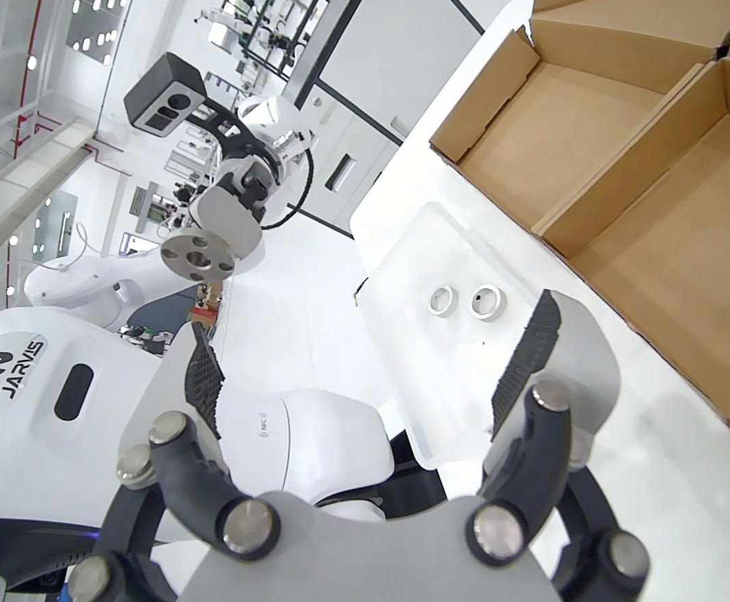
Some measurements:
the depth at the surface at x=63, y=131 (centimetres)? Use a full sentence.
The range from the camera to the surface at x=63, y=131 is 509 cm.
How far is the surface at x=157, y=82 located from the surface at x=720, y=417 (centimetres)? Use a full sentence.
Taking depth into account, the surface at x=157, y=82 and the surface at x=720, y=417 are 51 cm apart.
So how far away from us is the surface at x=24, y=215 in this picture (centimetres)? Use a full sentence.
The z-distance from the camera to the surface at x=24, y=215 is 453 cm.
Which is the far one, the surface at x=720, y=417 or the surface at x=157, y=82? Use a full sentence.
Between the surface at x=720, y=417 and the surface at x=157, y=82, the object deeper in the scene is the surface at x=157, y=82.
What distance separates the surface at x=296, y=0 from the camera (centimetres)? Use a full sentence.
The surface at x=296, y=0 is at a depth of 327 cm.
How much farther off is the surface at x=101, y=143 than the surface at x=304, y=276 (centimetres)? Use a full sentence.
The difference in camera distance, the surface at x=101, y=143 minus the surface at x=304, y=276, is 221 cm.
